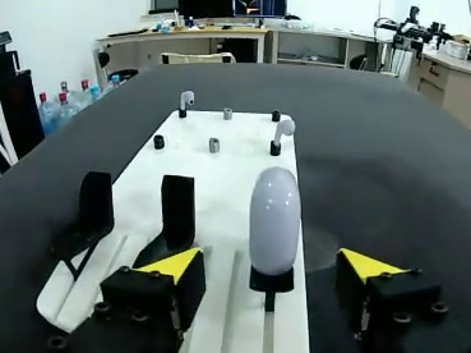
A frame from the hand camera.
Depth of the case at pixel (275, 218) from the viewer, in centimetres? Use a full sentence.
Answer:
The case at pixel (275, 218) appears at a camera distance of 11.6 cm.
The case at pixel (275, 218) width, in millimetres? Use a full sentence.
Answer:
The breadth of the case at pixel (275, 218) is about 23 mm.
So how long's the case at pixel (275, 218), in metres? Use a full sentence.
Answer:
Along its longest axis, the case at pixel (275, 218) measures 0.052 m.
